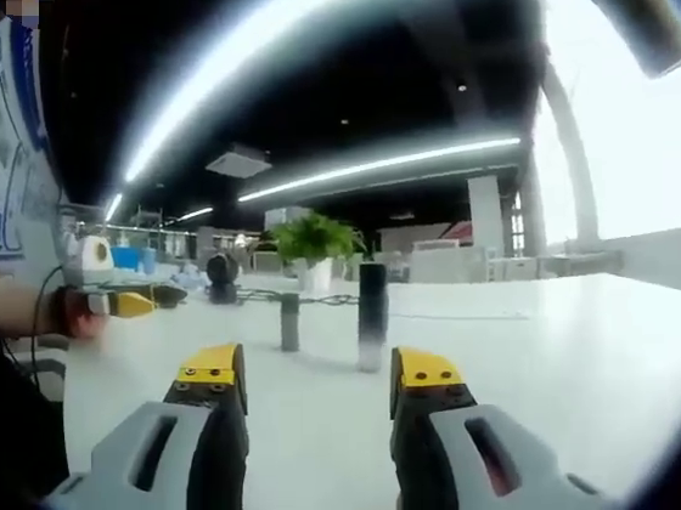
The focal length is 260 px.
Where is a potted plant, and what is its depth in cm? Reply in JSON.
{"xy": [310, 239], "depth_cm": 98.6}
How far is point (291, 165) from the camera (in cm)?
440.2
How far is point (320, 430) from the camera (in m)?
0.146
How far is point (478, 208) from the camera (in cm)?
423.6
